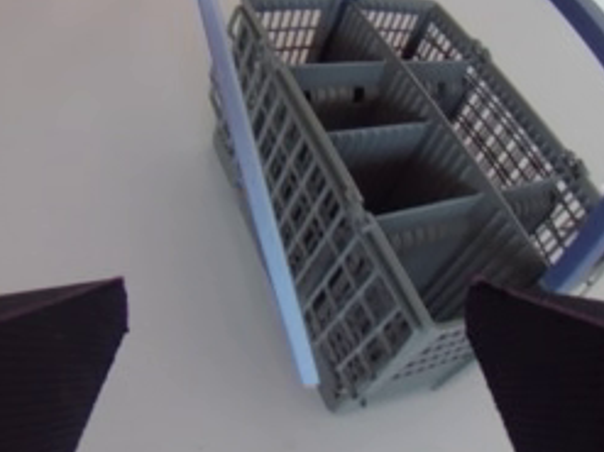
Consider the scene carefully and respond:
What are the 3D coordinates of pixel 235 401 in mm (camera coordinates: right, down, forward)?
(-34, 93, 281)

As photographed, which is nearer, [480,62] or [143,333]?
[143,333]

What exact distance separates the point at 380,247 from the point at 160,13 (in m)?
0.354

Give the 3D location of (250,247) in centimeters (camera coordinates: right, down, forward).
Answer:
(-3.1, 1.4, 34.1)

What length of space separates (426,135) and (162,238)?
0.540ft

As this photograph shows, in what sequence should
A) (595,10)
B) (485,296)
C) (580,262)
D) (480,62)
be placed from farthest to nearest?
(480,62) → (580,262) → (595,10) → (485,296)

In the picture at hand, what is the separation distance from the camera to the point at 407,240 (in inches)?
9.93

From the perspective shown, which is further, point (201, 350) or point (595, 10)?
point (201, 350)

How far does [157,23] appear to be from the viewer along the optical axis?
0.453 meters

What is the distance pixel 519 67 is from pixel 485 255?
0.409m

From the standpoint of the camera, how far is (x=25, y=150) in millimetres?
334

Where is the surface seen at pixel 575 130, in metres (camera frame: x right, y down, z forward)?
(0.294, -0.095, 0.538)

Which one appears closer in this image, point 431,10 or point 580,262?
point 580,262

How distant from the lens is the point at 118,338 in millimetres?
109

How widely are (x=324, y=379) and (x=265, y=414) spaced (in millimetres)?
36

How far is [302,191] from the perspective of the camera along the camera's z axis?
0.257m

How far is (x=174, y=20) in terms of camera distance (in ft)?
1.505

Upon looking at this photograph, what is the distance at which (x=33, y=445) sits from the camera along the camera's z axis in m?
0.073

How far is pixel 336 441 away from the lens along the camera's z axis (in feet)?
0.926

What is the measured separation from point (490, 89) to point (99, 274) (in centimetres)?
25.8

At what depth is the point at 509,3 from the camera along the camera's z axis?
69.6 cm

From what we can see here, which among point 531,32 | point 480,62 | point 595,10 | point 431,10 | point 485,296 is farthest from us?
point 531,32

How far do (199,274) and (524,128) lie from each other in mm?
209
